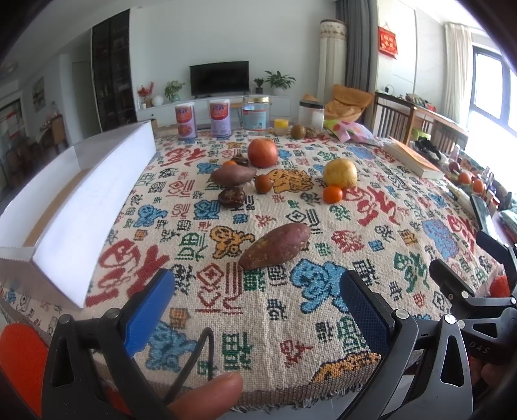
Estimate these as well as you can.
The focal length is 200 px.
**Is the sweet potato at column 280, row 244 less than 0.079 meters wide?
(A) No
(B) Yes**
B

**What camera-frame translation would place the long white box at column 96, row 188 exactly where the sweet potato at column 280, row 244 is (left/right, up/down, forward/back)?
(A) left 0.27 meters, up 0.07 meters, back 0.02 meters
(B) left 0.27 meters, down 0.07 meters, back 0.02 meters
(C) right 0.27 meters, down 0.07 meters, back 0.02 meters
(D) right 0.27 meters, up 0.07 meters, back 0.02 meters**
C

